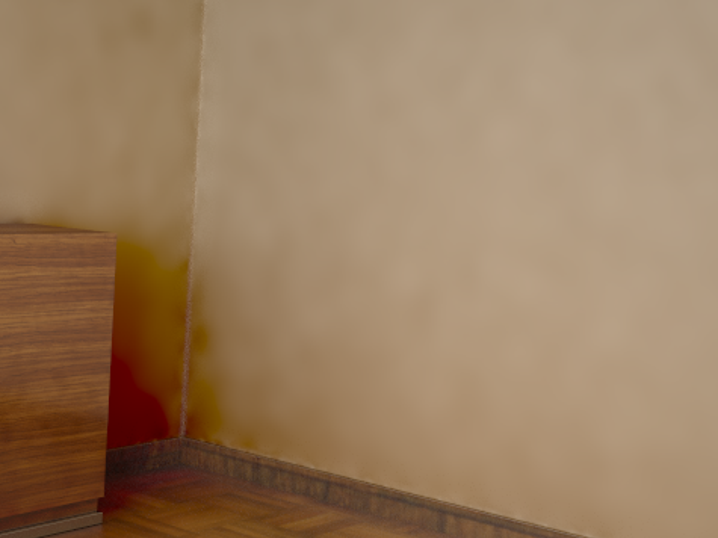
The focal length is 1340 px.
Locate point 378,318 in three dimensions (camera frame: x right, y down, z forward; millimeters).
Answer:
(62, 159, 4442)

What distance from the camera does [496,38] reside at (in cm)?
414

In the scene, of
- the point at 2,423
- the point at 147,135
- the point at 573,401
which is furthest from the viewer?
the point at 147,135

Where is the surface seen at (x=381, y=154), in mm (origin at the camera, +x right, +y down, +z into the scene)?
(74, -378, 4413)

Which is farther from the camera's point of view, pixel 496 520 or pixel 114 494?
pixel 114 494

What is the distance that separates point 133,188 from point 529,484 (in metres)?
1.69

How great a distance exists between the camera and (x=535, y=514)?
412cm

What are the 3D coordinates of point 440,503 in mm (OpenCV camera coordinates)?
(253, 738, 4317)

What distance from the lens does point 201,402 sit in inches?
194

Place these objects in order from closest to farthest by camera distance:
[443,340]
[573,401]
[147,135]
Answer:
1. [573,401]
2. [443,340]
3. [147,135]

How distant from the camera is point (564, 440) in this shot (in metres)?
4.05

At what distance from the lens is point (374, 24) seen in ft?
14.5

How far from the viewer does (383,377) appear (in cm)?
444

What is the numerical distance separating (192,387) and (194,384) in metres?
0.01

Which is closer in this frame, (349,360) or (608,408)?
(608,408)

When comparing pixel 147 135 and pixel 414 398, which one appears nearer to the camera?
pixel 414 398

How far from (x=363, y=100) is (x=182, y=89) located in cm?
77

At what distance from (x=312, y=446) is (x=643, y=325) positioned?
4.25 ft

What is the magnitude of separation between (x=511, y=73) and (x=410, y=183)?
1.64 ft

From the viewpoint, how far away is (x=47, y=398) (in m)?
3.89

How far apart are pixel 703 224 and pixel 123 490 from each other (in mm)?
2099

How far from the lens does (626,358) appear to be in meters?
3.92

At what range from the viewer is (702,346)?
12.4ft
